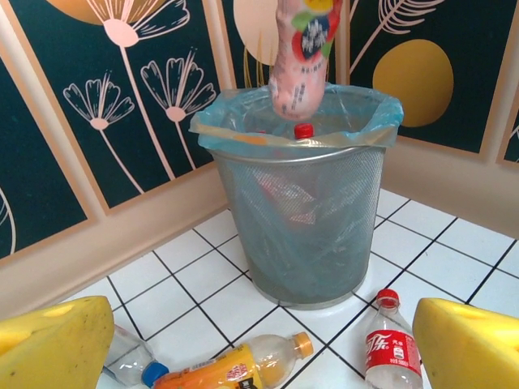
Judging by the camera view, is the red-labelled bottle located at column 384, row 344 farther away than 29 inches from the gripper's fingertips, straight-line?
no
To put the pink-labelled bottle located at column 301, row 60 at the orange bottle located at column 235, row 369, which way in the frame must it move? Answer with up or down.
down
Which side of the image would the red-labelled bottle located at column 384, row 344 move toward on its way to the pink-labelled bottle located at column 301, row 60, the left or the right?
left
